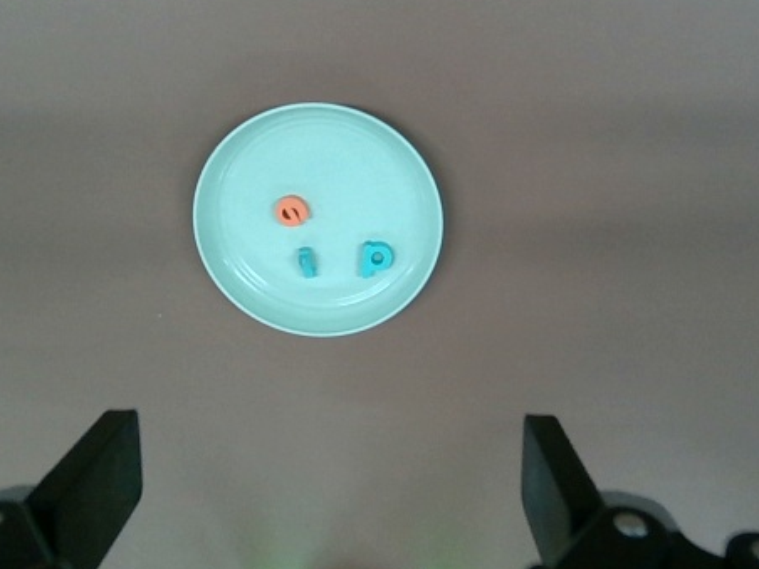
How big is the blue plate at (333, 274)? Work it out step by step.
Physical size ≈ 19.8 cm
Edge pixels: (193, 220), (442, 220)
Size in the image = 442 - 193 = 249 px
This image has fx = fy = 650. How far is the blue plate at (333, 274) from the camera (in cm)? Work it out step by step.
Depth = focal length * physical size / size in the image = 650 * 19.8 / 249 = 51.7 cm
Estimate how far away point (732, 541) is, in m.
0.100
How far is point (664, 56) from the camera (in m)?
0.491
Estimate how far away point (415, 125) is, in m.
0.513
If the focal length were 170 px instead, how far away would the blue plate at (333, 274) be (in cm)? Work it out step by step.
Depth = focal length * physical size / size in the image = 170 * 19.8 / 249 = 13.5 cm
